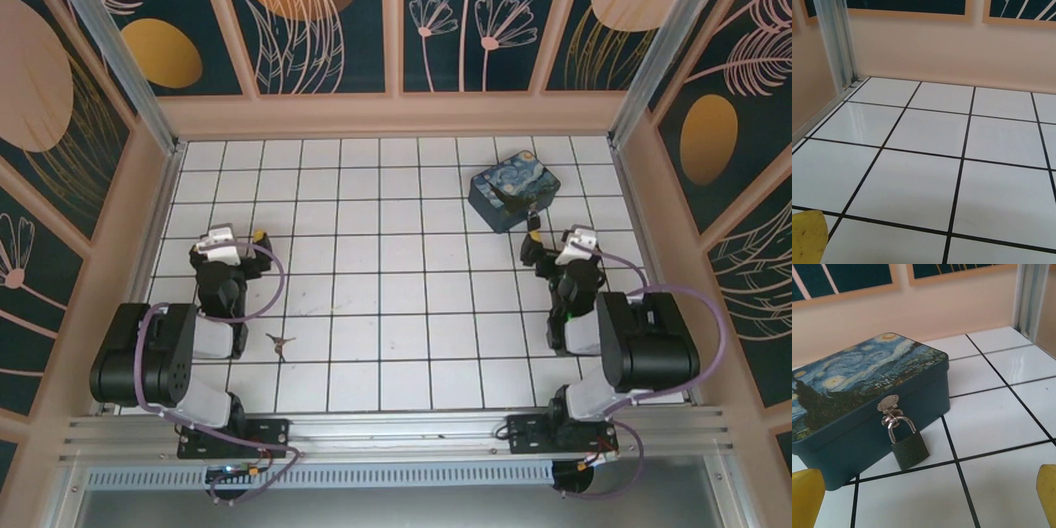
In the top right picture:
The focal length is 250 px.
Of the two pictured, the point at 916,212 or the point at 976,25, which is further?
the point at 976,25

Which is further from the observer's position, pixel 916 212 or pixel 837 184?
pixel 837 184

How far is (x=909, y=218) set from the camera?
23.1 centimetres

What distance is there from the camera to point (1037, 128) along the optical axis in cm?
34.0

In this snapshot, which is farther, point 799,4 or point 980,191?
point 799,4

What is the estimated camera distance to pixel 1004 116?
0.369m

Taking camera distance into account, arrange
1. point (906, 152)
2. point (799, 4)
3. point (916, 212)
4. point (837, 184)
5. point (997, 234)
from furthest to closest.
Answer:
point (799, 4) > point (906, 152) > point (837, 184) > point (916, 212) > point (997, 234)

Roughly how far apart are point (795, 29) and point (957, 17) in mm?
257

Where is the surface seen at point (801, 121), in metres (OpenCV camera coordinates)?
(-0.197, -0.016, 0.424)

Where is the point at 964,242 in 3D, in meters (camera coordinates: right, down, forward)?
(0.034, 0.093, 0.208)

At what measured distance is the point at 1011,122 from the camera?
354 mm

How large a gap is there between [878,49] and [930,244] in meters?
0.394

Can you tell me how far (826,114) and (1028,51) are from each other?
1.153ft

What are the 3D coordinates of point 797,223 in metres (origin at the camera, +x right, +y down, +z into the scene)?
(-0.040, 0.029, 0.083)

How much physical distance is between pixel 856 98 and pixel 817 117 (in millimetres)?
72

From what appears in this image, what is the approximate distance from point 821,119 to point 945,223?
0.244m

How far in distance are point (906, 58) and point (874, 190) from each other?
0.308 meters

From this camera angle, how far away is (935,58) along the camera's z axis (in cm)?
47.8

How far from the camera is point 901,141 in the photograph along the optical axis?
0.325 m

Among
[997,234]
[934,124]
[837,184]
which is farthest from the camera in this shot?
[934,124]

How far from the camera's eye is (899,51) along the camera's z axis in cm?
48.8

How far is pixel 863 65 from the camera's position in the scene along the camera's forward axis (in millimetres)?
519

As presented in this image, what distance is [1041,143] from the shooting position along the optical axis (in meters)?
0.313
